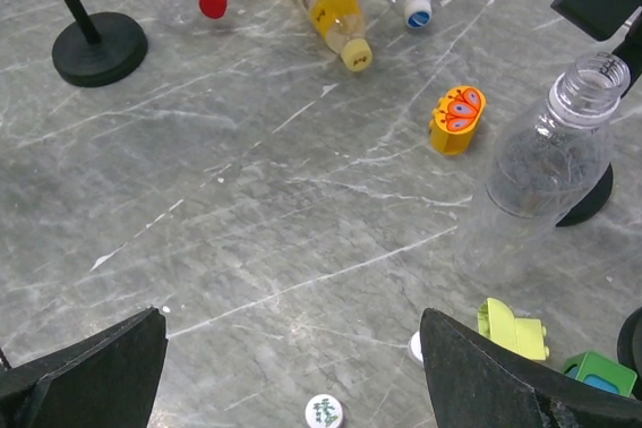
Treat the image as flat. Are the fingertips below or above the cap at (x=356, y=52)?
below
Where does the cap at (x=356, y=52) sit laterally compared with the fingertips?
right 5.4 cm
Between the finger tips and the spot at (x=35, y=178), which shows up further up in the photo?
the spot at (x=35, y=178)
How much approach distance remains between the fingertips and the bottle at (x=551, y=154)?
11.8 cm
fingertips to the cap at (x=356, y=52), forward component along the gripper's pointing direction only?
38.8 cm
